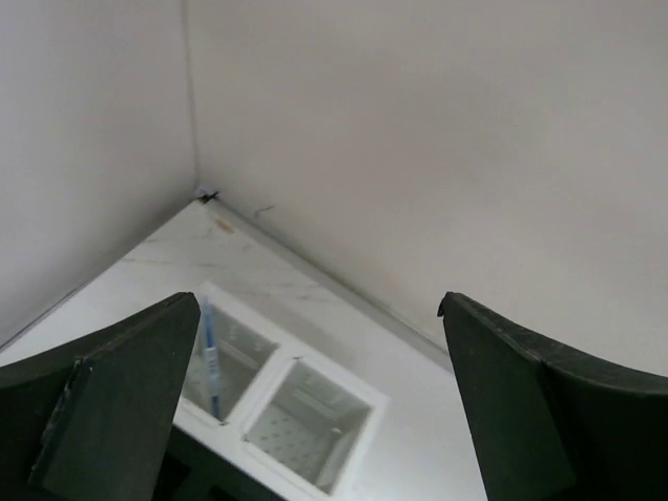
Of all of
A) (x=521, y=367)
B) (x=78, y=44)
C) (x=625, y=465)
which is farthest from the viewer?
(x=78, y=44)

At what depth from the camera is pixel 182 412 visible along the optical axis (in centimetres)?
29.6

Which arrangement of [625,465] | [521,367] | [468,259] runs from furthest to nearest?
1. [468,259]
2. [521,367]
3. [625,465]

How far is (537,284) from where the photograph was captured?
0.40m

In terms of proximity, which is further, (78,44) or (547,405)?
(78,44)

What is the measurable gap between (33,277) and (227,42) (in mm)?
320

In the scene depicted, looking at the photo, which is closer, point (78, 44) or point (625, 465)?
point (625, 465)

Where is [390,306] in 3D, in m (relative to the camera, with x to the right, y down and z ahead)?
(0.075, 0.075, 0.550)

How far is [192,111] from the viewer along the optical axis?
0.51 metres

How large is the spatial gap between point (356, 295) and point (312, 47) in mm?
312

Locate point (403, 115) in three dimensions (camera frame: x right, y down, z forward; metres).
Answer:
(0.061, -0.119, 0.361)

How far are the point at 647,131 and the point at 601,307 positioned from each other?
0.561 feet

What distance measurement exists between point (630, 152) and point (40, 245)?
0.53 m

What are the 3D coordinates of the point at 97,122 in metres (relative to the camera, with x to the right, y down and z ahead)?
(-0.231, -0.125, 0.400)

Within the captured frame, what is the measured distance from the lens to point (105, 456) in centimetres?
9.0

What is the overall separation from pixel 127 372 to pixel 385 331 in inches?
17.60

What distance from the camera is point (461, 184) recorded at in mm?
374

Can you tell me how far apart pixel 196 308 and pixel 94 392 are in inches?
2.61

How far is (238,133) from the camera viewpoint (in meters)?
0.50

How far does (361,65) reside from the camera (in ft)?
1.16

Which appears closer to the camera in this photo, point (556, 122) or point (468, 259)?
point (556, 122)

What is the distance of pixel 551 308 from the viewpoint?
0.41 meters

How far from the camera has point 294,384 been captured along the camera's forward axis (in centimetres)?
37.5
